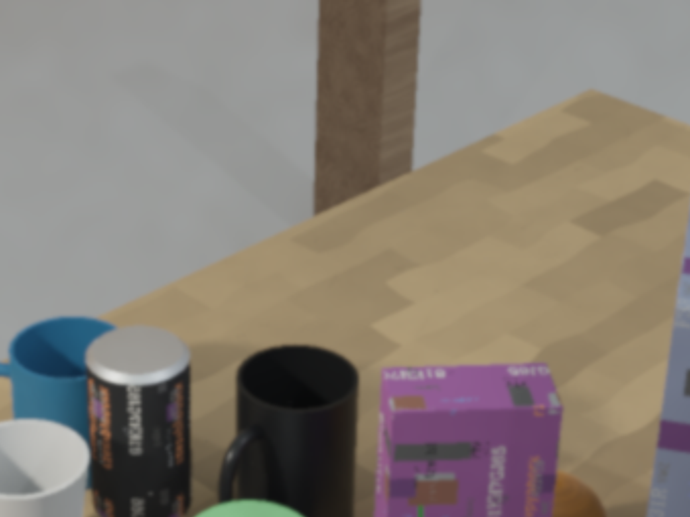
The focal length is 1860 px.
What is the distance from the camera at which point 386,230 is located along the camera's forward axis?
5.144 ft

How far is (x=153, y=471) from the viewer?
1.176 meters

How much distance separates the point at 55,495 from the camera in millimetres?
1075

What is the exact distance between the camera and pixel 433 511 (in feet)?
3.437

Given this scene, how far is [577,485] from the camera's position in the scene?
1160 millimetres

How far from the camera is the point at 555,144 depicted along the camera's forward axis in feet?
5.633

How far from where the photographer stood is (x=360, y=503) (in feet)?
4.066

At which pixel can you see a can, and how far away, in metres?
(139, 426), 1.157 metres

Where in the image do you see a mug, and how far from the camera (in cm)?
[295, 442], 114.7 cm

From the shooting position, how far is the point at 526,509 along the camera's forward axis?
105.4cm

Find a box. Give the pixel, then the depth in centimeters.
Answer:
(463,511), 105.0 centimeters
